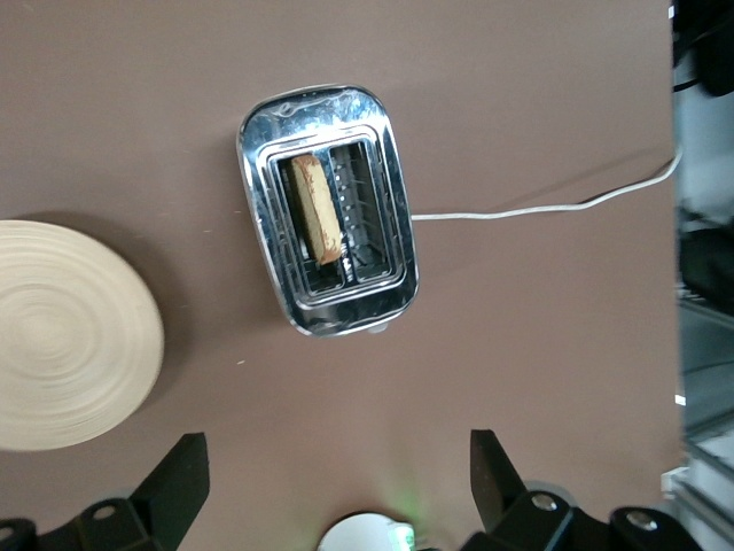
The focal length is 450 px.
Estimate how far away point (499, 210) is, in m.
0.68
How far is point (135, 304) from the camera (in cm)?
56.9
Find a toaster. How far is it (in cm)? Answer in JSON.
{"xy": [333, 302], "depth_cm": 47.0}
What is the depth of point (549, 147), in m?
0.67
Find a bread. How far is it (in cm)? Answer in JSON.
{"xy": [312, 209], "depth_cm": 43.1}
